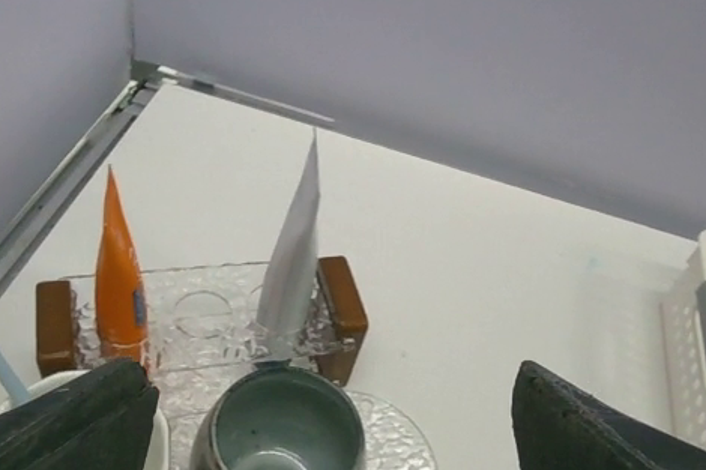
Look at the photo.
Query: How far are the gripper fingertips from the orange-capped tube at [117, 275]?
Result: 22.1 centimetres
